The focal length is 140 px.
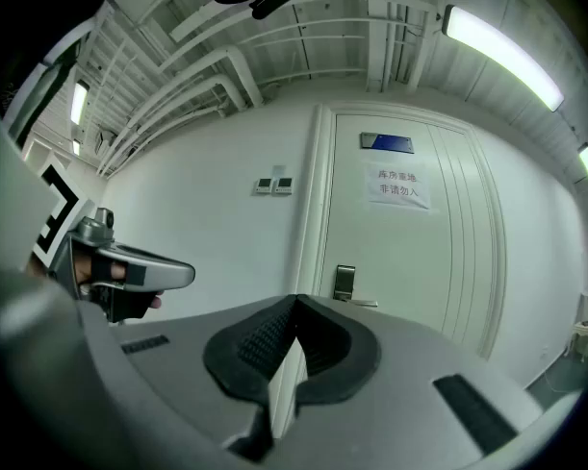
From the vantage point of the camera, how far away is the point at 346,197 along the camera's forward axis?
617 millimetres

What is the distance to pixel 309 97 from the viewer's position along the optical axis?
80.1 centimetres

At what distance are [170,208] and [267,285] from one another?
997mm

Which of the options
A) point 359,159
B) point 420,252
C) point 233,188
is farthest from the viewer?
point 233,188

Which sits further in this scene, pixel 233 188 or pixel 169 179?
pixel 169 179

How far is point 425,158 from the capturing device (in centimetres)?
53.5

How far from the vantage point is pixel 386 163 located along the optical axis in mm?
590

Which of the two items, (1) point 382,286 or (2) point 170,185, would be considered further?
(2) point 170,185

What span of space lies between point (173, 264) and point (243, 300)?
0.611 meters

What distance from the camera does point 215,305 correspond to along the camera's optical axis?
689mm

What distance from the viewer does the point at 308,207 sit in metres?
0.630

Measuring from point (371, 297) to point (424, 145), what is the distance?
845mm

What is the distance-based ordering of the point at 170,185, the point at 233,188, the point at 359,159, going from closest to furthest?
the point at 359,159
the point at 233,188
the point at 170,185

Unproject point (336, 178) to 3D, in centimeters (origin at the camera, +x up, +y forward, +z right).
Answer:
(27.0, 64.5, 20.1)

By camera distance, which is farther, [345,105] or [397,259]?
[345,105]

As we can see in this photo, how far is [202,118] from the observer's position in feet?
3.735

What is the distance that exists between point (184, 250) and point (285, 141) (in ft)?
3.025

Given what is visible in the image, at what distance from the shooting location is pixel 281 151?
0.754 m

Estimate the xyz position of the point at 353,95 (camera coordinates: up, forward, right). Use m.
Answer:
(0.963, 0.711, 0.408)

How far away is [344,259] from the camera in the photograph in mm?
576

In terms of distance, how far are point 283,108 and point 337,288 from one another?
1191 mm

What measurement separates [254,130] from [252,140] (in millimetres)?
109

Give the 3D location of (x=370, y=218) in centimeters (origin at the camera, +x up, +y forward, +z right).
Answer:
(6.8, 57.5, 32.4)
